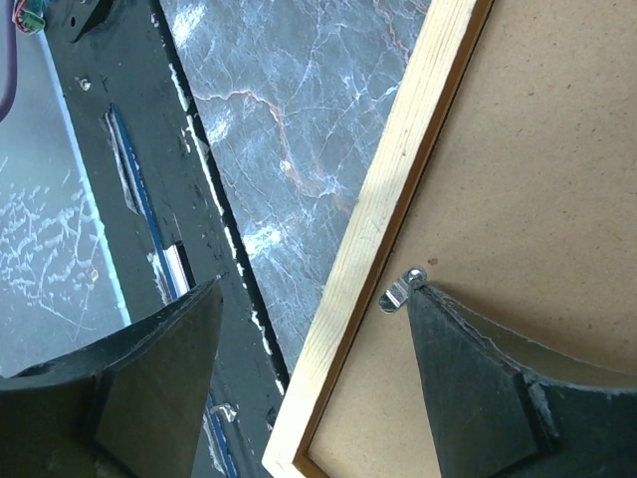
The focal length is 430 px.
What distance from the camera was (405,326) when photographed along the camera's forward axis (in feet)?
0.52

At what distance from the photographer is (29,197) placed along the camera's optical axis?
36.9 cm

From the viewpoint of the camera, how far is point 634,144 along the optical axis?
4.45 inches

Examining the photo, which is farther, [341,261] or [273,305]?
[273,305]

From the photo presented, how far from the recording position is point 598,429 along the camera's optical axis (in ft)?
0.17

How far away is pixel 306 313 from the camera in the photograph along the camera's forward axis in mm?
200

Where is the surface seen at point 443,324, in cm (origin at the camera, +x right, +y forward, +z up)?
(3.1, 10.6, -2.1)

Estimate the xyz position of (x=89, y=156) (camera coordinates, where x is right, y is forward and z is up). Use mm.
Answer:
(-160, 298, 57)

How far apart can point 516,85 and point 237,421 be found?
209mm

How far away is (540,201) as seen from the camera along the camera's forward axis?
0.419 feet

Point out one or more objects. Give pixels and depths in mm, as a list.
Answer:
- metal clip (399, 290): 159 mm

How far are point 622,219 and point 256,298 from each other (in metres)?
0.16

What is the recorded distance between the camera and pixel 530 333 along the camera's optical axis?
133mm

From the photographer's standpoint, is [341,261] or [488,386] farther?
[341,261]

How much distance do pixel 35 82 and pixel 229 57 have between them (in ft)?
0.73

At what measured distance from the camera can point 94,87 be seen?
28.5cm

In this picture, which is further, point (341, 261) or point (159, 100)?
point (159, 100)

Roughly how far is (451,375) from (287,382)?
0.13 meters
